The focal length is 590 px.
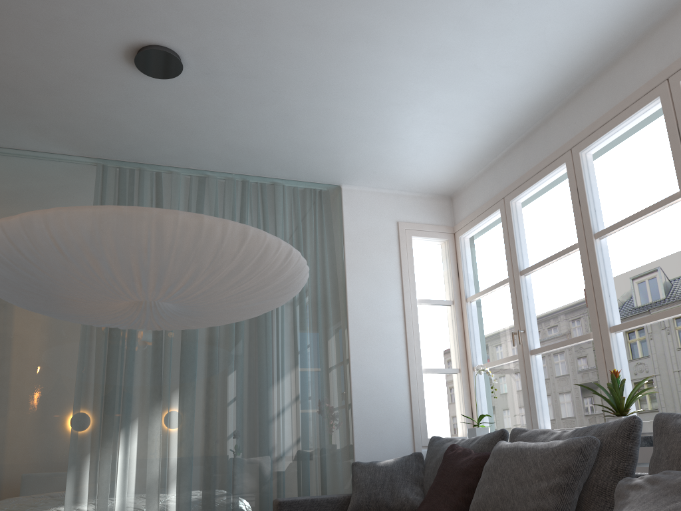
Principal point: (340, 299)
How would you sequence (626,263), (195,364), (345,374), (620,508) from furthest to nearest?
(626,263) > (345,374) > (195,364) > (620,508)

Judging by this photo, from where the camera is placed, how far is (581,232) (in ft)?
11.0

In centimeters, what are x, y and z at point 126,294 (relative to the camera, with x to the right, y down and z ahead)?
(-86, -2, 236)

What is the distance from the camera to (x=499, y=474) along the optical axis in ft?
8.55

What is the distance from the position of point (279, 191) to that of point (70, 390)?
1949 mm

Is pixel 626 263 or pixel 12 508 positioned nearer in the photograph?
pixel 12 508

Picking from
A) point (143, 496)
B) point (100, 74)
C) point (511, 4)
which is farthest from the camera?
point (143, 496)

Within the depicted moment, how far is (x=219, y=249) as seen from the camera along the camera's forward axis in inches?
86.5

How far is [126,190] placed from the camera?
3958 millimetres

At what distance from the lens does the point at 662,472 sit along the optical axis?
1.87 metres

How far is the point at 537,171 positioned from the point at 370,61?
1.35 meters

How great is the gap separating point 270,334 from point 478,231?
36837 millimetres

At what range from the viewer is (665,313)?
2.81m

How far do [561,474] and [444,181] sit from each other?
2.76 metres

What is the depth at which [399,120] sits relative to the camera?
144 inches

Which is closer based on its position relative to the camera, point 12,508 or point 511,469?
point 511,469

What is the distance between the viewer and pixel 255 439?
381cm

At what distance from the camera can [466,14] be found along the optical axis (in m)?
2.80

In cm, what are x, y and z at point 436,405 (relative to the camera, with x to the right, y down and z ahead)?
(513, 565, 3140)

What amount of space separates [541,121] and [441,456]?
2180 millimetres

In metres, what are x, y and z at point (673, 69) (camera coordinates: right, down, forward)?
(1.59, -1.10, 2.81)

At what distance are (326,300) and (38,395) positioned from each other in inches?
75.6

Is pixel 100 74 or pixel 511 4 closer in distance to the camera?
pixel 511 4
